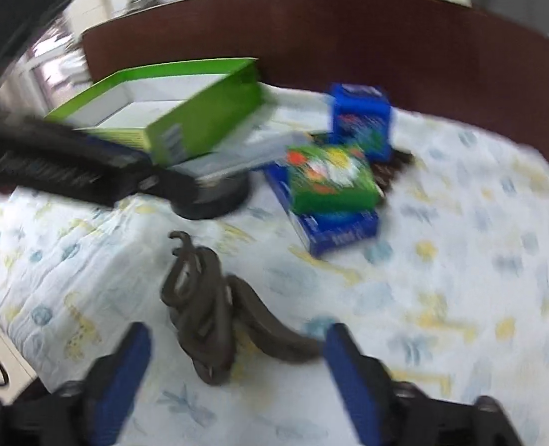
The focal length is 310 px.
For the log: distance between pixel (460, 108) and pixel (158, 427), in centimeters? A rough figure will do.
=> 39 cm
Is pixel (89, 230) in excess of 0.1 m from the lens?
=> yes
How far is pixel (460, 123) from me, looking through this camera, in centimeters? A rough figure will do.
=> 29 cm
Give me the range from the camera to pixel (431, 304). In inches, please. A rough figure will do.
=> 7 in
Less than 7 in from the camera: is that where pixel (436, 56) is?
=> no
